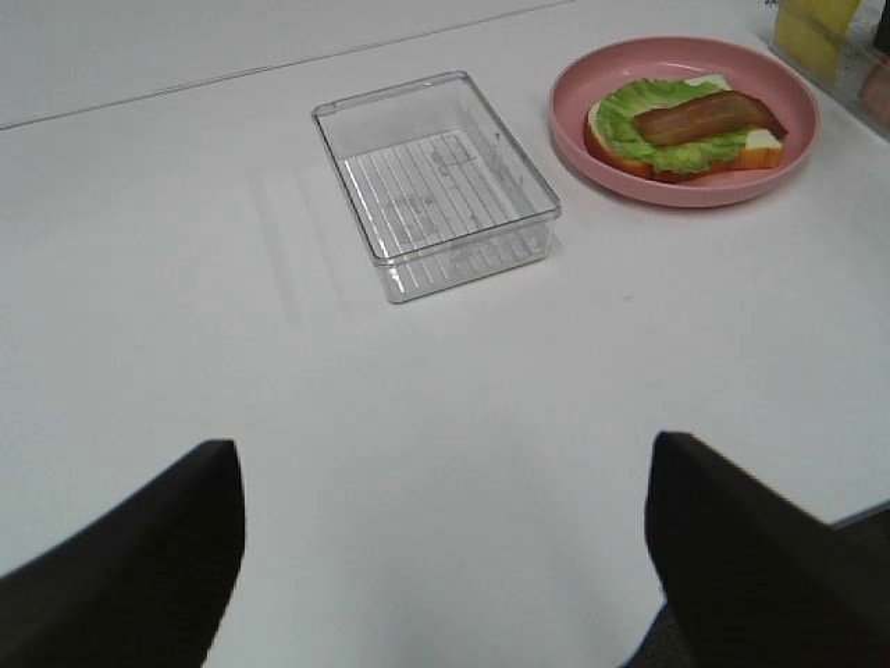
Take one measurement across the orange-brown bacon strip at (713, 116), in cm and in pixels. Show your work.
Actual size ≈ 11.1 cm
Edge pixels: (631, 122), (772, 113)
Size in the image = √((772 - 631)² + (122 - 113)²) = 141 px
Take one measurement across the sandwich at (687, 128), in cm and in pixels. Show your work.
Actual size ≈ 15.3 cm
Edge pixels: (584, 136), (779, 121)
Size in the image = √((779 - 584)² + (136 - 121)²) = 196 px
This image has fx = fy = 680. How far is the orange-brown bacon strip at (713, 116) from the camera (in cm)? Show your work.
Distance = focal length × actual size / size in the image = 680 × 11.1 / 141 = 53.5 cm
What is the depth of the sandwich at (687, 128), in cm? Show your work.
Distance = focal length × actual size / size in the image = 680 × 15.3 / 196 = 53.1 cm
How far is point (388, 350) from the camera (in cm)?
44.9
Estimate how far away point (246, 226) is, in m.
0.533
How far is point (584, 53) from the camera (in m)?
0.672
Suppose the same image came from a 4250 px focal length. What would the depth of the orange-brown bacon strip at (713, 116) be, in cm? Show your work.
Distance = focal length × actual size / size in the image = 4250 × 11.1 / 141 = 334.6 cm
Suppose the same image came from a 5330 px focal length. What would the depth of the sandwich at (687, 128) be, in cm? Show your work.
Distance = focal length × actual size / size in the image = 5330 × 15.3 / 196 = 416.1 cm
